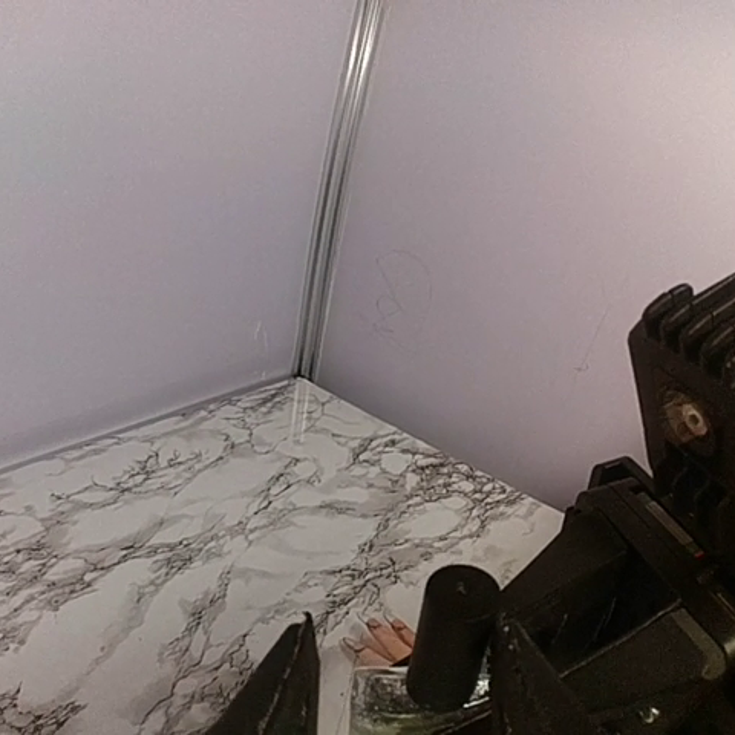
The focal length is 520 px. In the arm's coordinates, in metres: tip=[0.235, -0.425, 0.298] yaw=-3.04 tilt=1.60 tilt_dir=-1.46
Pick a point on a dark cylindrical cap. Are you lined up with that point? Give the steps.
Dark cylindrical cap: pixel (461, 596)
Spot straight below the gripper: (376, 715)
Offset right in the picture ≈ 0.008 m
Offset up in the picture ≈ 0.004 m
Picture right, in the arm's axes = (cos(yaw), sin(yaw)) = (cos(-3.04), sin(-3.04)) = (-0.995, -0.101)
Picture up, in the arm's axes = (-sin(yaw), cos(yaw)) = (0.101, -0.995)
Move = offset right × picture right + offset up × picture up = 0.008 × (-0.995, -0.101) + 0.004 × (0.101, -0.995) = (-0.008, -0.005) m
New position = tip + move = (0.235, -0.425) + (-0.008, -0.005) = (0.227, -0.430) m
Distance to move = √((-0.008)² + (-0.005)²) = 0.009 m
Lined up (within 0.02 m)? 0.009 < 0.02, so yes
